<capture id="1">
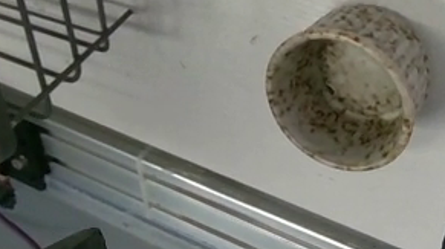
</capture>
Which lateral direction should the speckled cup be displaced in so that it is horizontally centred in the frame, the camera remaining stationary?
left
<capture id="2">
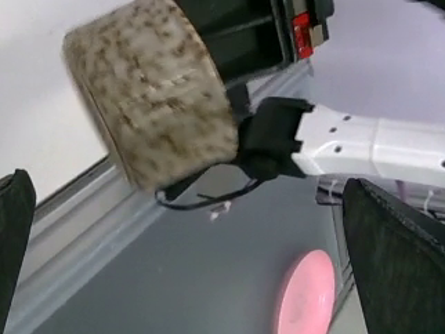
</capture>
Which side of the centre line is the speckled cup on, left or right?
left
